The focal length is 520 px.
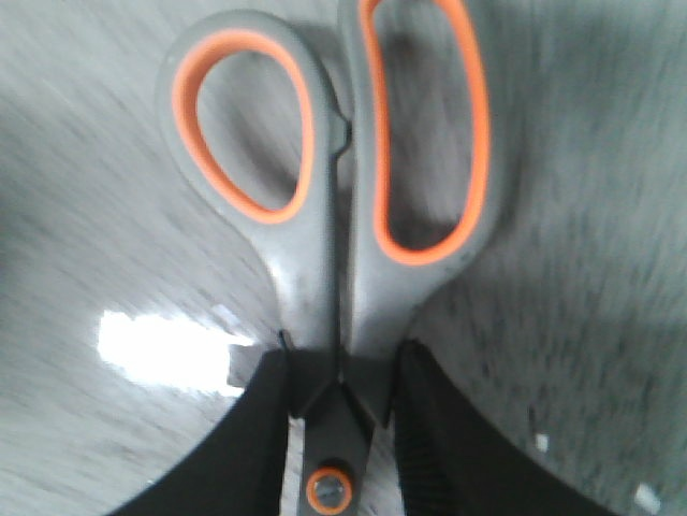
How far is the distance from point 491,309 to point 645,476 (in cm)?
6.2

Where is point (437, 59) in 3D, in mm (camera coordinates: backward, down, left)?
(-151, -53, -26)

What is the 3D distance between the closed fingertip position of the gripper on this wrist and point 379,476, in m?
0.05

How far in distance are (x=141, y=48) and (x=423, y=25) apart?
8.4cm

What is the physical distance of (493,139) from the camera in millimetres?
111

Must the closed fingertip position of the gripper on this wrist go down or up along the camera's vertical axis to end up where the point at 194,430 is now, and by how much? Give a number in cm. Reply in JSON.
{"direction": "down", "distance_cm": 2.3}

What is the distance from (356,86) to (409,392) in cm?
6.0

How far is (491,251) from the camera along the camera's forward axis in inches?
5.93

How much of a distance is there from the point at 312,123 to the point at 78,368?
11.3 centimetres

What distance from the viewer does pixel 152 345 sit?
16.0 centimetres

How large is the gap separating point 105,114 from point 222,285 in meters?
0.06

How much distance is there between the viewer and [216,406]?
0.520 feet

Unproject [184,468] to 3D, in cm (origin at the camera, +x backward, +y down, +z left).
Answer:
(-7.2, 3.0, 2.2)

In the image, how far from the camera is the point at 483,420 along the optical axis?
0.275ft

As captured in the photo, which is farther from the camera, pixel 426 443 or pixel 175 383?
pixel 175 383

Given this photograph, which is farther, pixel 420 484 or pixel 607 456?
pixel 607 456

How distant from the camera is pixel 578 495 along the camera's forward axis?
64 mm

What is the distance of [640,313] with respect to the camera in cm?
14.7

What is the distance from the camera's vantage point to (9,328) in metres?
0.17

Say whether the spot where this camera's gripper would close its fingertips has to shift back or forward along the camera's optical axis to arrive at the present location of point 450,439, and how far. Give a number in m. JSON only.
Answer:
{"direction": "back", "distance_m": 0.039}

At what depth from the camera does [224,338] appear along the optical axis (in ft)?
0.52

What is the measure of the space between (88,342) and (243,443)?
105 mm

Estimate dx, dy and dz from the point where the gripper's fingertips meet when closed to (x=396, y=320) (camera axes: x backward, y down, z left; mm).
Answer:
(11, -17, -9)

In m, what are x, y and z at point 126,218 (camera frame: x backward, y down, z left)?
(-0.161, -0.009, 0.067)
